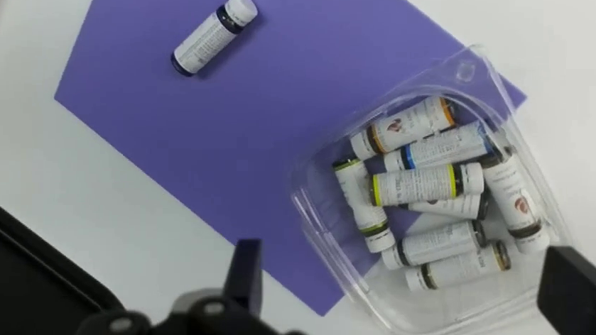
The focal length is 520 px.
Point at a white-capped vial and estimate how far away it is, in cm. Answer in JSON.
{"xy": [234, 15], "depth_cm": 38.6}
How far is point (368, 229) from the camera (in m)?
0.41
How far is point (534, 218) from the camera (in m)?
0.36
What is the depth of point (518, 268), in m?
0.40
